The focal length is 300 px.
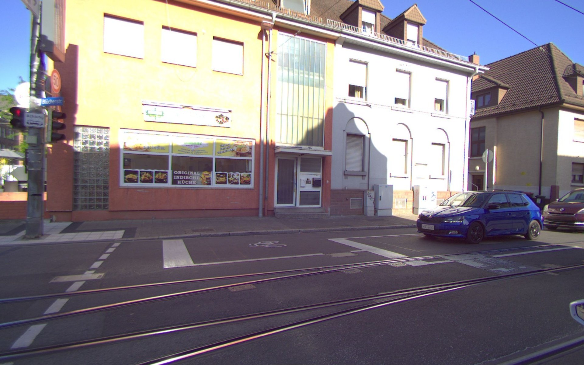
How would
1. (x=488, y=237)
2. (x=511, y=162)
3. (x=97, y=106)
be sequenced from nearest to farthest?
(x=488, y=237) → (x=97, y=106) → (x=511, y=162)

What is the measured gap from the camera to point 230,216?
1108cm

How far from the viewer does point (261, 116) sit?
37.7ft

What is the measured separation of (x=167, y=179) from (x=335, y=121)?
7.22m

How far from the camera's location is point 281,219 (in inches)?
428

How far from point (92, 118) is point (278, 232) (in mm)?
6795

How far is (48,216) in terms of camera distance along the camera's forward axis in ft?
30.1

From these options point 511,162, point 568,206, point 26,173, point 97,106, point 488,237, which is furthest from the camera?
point 511,162

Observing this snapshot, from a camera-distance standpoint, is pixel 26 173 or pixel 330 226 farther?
pixel 26 173

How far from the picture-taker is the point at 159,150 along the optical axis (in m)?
10.3

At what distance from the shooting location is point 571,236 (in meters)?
9.12

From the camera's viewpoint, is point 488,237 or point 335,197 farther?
point 335,197

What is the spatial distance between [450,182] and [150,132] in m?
14.7

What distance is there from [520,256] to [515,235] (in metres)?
3.56

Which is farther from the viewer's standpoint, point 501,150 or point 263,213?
point 501,150

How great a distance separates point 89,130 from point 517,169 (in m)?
26.1

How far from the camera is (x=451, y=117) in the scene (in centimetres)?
1601

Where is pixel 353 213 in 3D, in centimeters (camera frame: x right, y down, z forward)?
(267, 124, 1344)

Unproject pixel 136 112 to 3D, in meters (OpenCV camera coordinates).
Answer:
(-5.25, -2.31, 9.95)

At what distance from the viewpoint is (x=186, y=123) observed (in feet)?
34.7

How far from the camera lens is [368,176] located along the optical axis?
45.7 ft

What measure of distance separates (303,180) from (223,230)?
465 cm

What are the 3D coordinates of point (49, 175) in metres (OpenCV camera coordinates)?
(-7.41, -0.27, 9.08)
